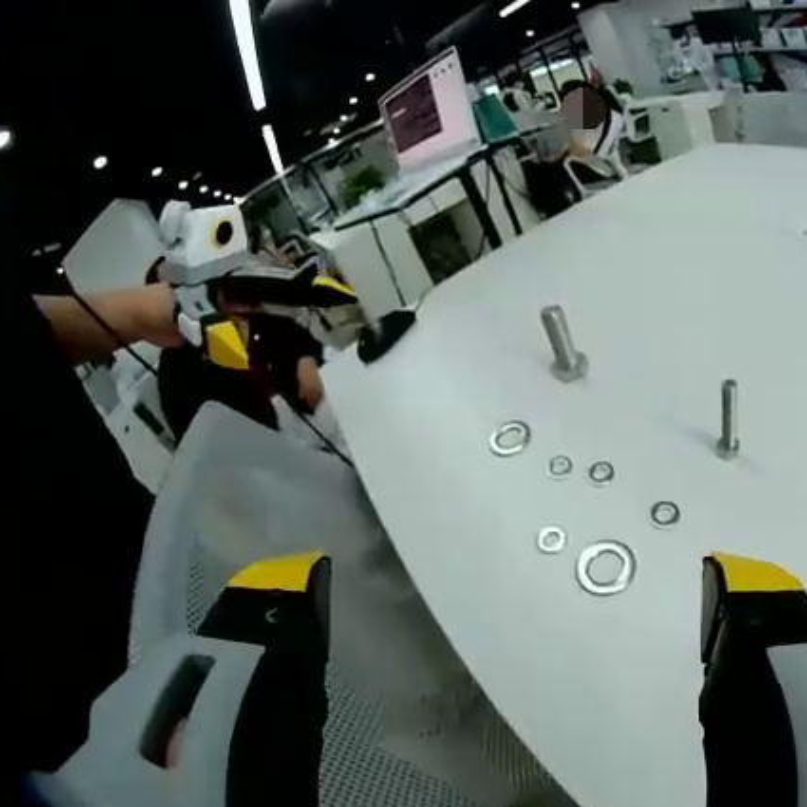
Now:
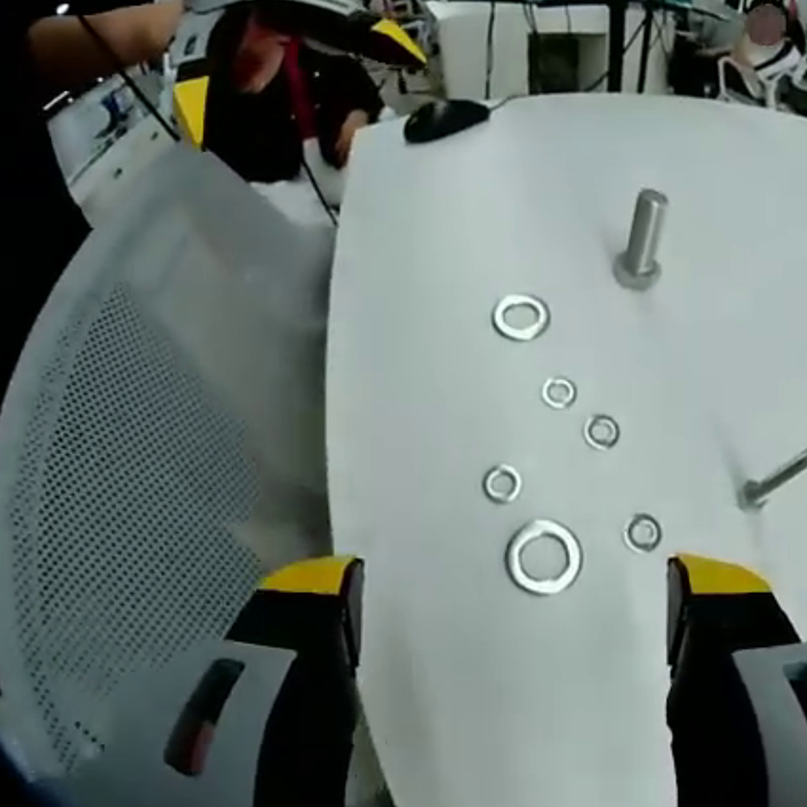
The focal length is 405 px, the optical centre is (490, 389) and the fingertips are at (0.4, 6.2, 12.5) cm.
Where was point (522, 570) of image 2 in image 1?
[594, 583]
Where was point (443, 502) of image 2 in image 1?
[515, 574]
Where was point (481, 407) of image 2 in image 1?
[512, 503]
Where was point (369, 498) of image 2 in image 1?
[463, 598]
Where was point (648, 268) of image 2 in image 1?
[576, 359]
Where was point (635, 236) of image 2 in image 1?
[555, 344]
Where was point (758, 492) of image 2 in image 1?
[728, 440]
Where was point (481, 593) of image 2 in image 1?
[573, 613]
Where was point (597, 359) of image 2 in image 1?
[574, 433]
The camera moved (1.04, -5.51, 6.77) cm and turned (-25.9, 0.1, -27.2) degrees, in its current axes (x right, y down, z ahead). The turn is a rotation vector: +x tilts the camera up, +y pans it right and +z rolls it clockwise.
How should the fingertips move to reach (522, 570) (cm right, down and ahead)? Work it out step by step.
Same point in image 1: (594, 583)
Lens distortion: too large to triangulate
Depth ≈ 17.0 cm
Right of the camera ≈ 1.4 cm
Down from the camera ≈ 8.2 cm
From the fingertips = (right, down, depth) − fingertips = (1.4, 8.2, 17.0) − (0.4, 6.2, 12.5) = (1.0, 2.0, 4.5) cm
Is that point where the fingertips would close? no
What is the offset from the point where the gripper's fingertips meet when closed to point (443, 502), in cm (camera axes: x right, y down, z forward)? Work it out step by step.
Same point in image 1: (515, 574)
Lens distortion: too large to triangulate
Depth ≈ 19.0 cm
Right of the camera ≈ -2.3 cm
Down from the camera ≈ 5.5 cm
From the fingertips = (right, down, depth) − fingertips = (-2.3, 5.5, 19.0) − (0.4, 6.2, 12.5) = (-2.7, -0.7, 6.5) cm
Is that point where the fingertips would close? no
